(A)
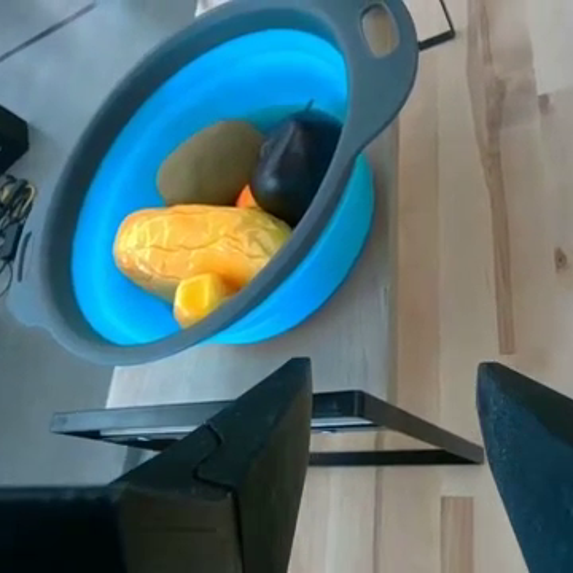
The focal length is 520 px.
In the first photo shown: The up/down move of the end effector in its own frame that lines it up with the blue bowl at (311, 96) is 5.9 centimetres up.
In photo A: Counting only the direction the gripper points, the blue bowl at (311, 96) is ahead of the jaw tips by 19.8 centimetres.
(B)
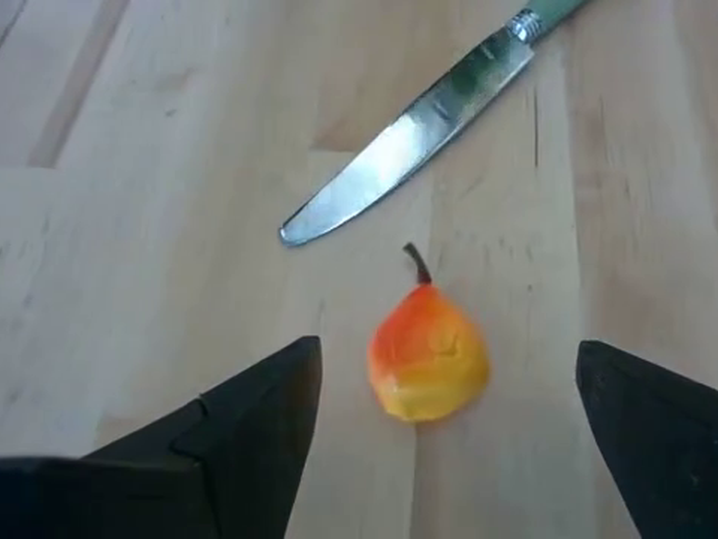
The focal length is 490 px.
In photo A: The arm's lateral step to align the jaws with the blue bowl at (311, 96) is 3.1 centimetres to the left.
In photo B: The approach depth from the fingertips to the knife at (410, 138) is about 7.5 centimetres.
